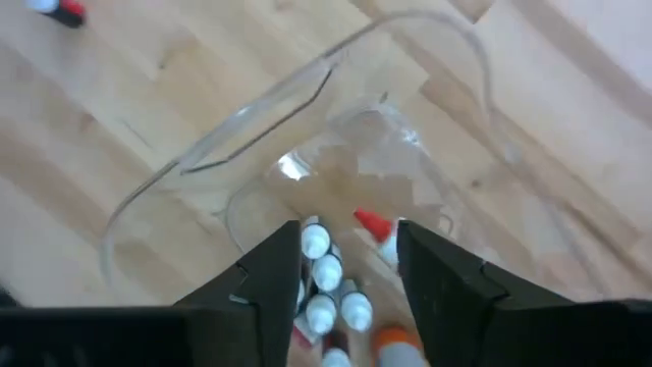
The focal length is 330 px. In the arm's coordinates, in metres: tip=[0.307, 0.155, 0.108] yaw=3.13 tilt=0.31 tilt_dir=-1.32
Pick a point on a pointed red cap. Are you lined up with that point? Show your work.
Pointed red cap: pixel (377, 224)
Where the gripper would land: (354, 197)
Gap right in the picture ≈ 0.014 m
Gap up in the picture ≈ -0.014 m
Picture right, in the arm's axes = (cos(yaw), sin(yaw)) = (cos(3.13), sin(3.13)) = (-1.000, 0.012)
Picture up, in the arm's axes = (-sin(yaw), cos(yaw)) = (-0.012, -1.000)
Move = gap right × picture right + gap up × picture up = 0.014 × (-1.000, 0.012) + (-0.014) × (-0.012, -1.000) = (-0.014, 0.014) m
New position = tip + move = (0.307, 0.155) + (-0.014, 0.014) = (0.293, 0.169) m
Length of the move = √((-0.014)² + 0.014²) = 0.01980 m
Lined up (within 0.02 m)? 0.01980 < 0.02, so yes
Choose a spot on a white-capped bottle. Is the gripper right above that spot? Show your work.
White-capped bottle: pixel (357, 309)
Where the gripper would land: (354, 197)
Gap right in the picture ≈ 0.003 m
Gap up in the picture ≈ -0.060 m
Picture right, in the arm's axes = (cos(yaw), sin(yaw)) = (cos(3.13), sin(3.13)) = (-1.000, 0.012)
Picture up, in the arm's axes = (-sin(yaw), cos(yaw)) = (-0.012, -1.000)
Move = gap right × picture right + gap up × picture up = 0.003 × (-1.000, 0.012) + (-0.060) × (-0.012, -1.000) = (-0.002, 0.060) m
New position = tip + move = (0.307, 0.155) + (-0.002, 0.060) = (0.305, 0.215) m
Length of the move = √((-0.002)² + 0.060²) = 0.060 m
Lined up (within 0.02 m)? 0.060 ≥ 0.02, so no
